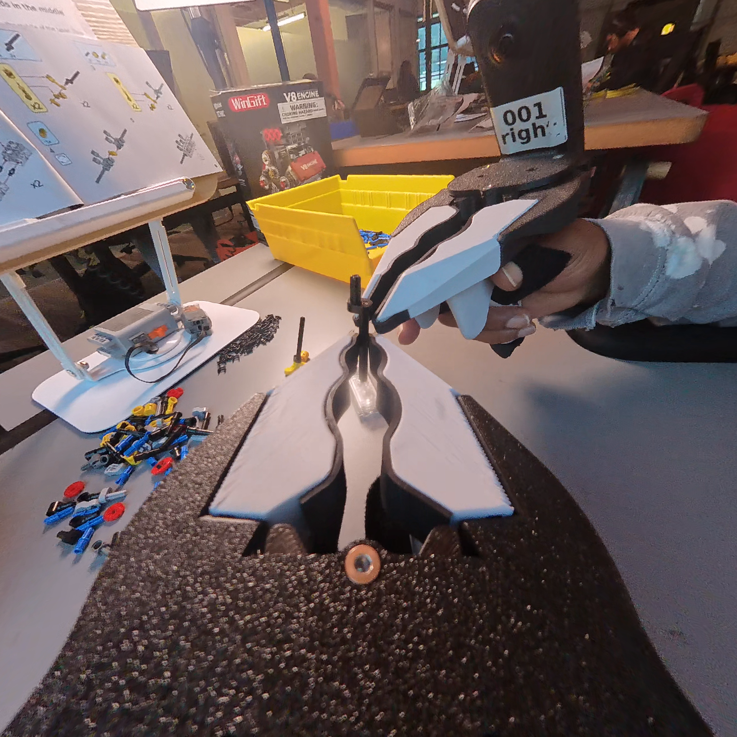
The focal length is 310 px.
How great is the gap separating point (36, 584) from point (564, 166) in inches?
15.45

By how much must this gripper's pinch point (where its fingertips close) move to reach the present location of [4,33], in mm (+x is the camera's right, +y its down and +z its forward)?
(-279, -242, 84)

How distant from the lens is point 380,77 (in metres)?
2.83

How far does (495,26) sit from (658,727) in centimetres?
23.9

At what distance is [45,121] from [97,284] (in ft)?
5.33

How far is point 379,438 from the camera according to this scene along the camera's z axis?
245 millimetres

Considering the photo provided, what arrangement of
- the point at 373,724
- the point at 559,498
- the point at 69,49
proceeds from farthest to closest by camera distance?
the point at 69,49 > the point at 559,498 > the point at 373,724

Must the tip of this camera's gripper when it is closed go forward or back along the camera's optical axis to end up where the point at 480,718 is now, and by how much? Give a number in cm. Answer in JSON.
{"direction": "back", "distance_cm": 11.5}

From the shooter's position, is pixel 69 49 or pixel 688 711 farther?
pixel 69 49

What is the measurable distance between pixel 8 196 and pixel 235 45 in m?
4.82

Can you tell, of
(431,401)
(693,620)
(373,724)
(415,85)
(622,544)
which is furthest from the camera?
(415,85)

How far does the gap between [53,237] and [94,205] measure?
0.05 m

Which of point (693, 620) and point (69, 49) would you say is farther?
point (69, 49)

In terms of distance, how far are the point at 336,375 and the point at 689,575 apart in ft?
0.68

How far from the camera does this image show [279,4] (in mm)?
3675

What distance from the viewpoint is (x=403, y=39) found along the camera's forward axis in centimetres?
430.1

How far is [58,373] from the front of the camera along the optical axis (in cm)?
37.1

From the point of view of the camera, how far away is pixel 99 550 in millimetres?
197

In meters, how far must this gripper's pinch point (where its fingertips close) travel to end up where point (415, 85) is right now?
5.81

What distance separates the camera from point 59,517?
22.3cm

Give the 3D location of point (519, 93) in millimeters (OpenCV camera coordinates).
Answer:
(82, -150, 168)

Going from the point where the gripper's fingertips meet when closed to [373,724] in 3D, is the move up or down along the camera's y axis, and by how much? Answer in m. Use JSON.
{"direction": "down", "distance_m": 0.057}

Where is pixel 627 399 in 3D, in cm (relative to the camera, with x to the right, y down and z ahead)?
(20.4, 2.4, 24.4)

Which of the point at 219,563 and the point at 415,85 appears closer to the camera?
the point at 219,563

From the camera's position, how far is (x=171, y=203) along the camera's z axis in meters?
0.33

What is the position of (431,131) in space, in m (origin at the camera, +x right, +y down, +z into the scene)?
(0.142, -0.533, 0.696)

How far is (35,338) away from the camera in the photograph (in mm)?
2000
